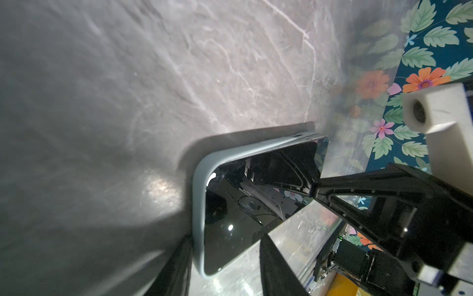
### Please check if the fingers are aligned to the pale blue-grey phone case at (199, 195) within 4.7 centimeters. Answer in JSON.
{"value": true}

